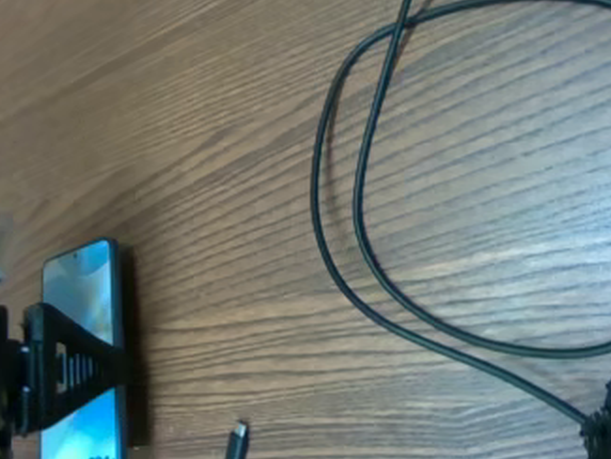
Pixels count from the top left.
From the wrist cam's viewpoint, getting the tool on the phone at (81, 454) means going down.
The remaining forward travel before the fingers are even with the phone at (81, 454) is 19.5 centimeters.
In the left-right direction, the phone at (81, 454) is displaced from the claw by 14.0 centimeters to the left.
